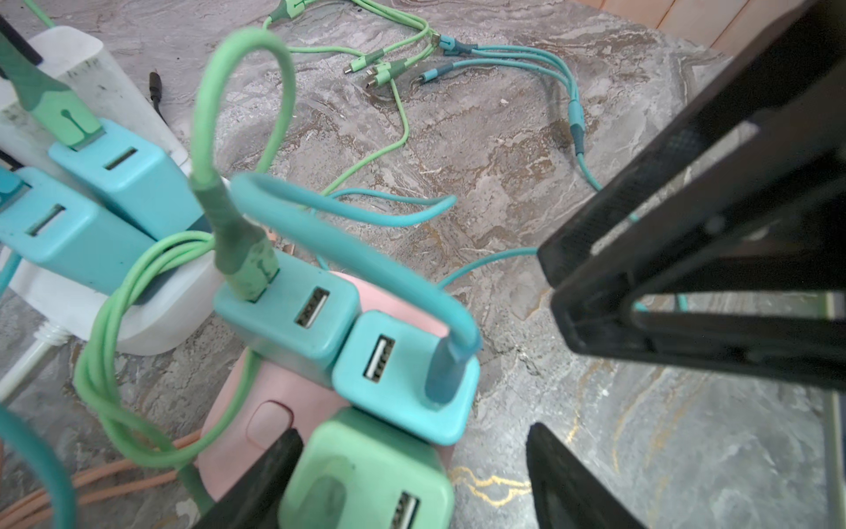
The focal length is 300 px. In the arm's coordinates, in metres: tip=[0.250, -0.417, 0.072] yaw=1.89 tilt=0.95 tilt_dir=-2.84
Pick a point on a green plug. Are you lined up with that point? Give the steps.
Green plug: at (366, 477)
Going straight down, the gripper lands at: (413, 442)
Error right in the image ≈ -0.012 m
Error up in the image ≈ -0.007 m
Image right, in the arm's axes = (cos(yaw), sin(yaw)) = (cos(1.89), sin(1.89)) = (-0.314, 0.949)
Image up, in the arm's axes = (-sin(yaw), cos(yaw)) = (-0.949, -0.314)
Move = error right * image right + error up * image up = -0.012 * (-0.314, 0.949) + (-0.007) * (-0.949, -0.314) = (0.010, -0.009) m
Goal = tip + move = (0.250, -0.417) + (0.010, -0.009) = (0.260, -0.426) m
Distance to move = sqrt(0.010^2 + (-0.009)^2) = 0.013 m
Lined up (within 0.02 m)? 0.013 < 0.02, so yes
